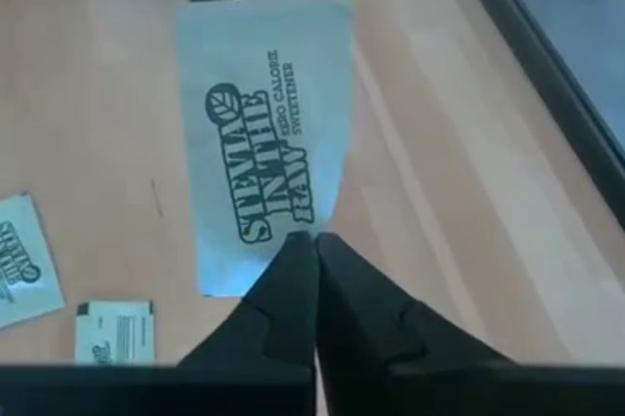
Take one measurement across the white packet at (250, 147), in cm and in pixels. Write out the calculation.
Physical size ~ 3.1 cm
Endpoints: (187, 147), (345, 147)
Size in pixels = 345 - 187 = 158 px
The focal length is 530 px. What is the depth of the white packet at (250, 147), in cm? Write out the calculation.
Distance from the camera = focal length * physical size / size in pixels = 530 * 3.1 / 158 = 10.4 cm
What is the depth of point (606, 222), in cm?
36.2
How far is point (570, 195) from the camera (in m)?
0.368
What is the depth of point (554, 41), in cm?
193.0
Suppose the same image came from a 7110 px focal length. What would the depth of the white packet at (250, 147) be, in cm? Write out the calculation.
Distance from the camera = focal length * physical size / size in pixels = 7110 * 3.1 / 158 = 139.5 cm
